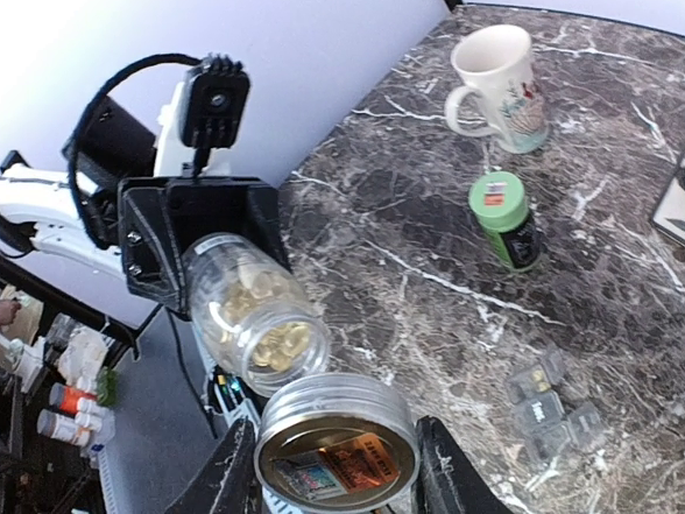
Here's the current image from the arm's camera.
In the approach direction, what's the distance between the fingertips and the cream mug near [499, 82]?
33.7 cm.
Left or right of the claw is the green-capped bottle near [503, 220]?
Right.
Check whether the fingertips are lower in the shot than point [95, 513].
Nope.
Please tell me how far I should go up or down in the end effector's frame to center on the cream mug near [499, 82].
7.1 cm up.
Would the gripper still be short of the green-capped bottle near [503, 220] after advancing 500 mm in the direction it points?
Nope.
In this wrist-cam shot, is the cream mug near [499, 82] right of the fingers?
Yep.
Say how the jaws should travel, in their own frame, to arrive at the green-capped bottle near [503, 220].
14.0 cm to the right, then 3.8 cm down, then 22.8 cm forward.
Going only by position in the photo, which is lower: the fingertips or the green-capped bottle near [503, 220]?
The fingertips.
